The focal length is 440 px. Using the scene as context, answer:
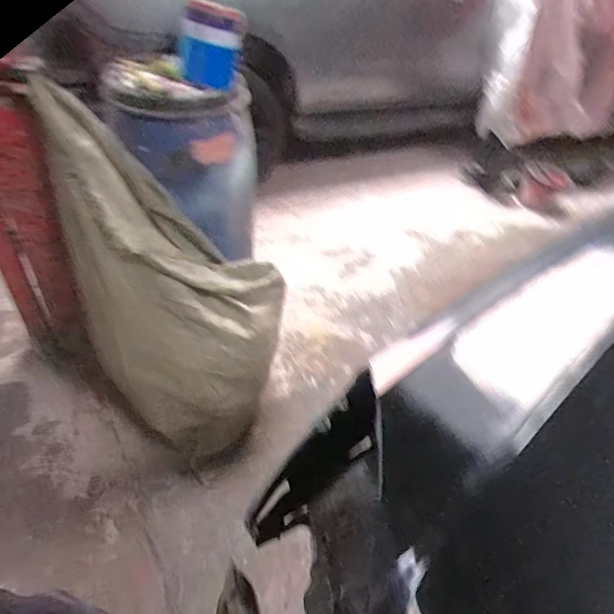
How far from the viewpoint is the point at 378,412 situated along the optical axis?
561 mm

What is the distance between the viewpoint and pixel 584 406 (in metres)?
0.488

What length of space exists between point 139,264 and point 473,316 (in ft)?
3.228

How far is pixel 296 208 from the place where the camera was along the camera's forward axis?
258.9 centimetres

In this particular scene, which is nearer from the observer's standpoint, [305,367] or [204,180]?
[204,180]

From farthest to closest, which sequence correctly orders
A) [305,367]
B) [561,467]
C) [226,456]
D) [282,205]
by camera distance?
[282,205], [305,367], [226,456], [561,467]

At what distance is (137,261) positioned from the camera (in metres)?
1.270

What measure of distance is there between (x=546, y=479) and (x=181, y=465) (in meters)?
1.228

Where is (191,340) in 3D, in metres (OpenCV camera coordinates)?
(-0.359, 0.102, 1.375)

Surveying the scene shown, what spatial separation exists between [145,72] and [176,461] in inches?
47.05

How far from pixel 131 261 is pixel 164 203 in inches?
14.49

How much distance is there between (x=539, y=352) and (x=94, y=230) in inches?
45.91

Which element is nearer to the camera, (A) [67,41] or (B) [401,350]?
(B) [401,350]

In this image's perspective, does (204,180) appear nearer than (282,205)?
Yes

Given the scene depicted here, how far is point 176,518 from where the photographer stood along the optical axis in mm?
1358

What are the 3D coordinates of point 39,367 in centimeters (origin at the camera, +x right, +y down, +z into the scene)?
(-100.1, 22.7, 166.2)

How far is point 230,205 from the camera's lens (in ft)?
5.238

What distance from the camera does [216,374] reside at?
1.407 meters

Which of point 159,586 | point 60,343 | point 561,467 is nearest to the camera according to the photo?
point 561,467

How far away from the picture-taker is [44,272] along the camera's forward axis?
1.543 m

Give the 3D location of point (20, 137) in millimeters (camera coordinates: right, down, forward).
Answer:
(-707, -419, 1096)

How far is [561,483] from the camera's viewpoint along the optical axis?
44.5 centimetres

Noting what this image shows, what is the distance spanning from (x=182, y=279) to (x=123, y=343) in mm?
410
